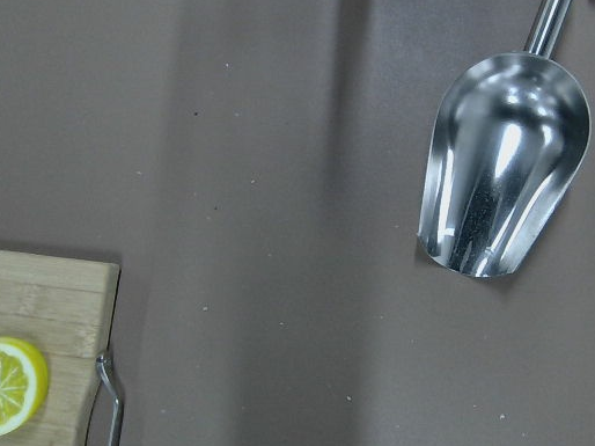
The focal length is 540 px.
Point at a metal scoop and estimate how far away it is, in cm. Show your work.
Pixel: (507, 180)
Opposite edges: (463, 73), (590, 131)
Size in pixels = √((590 - 463)² + (131 - 73)²) = 140 px
Physical size ≈ 8.9 cm
Depth = focal length · physical size / size in pixels = 540 · 8.9 / 140 = 34.3 cm
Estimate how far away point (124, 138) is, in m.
0.401
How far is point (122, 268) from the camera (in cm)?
38.8
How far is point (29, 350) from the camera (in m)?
0.359
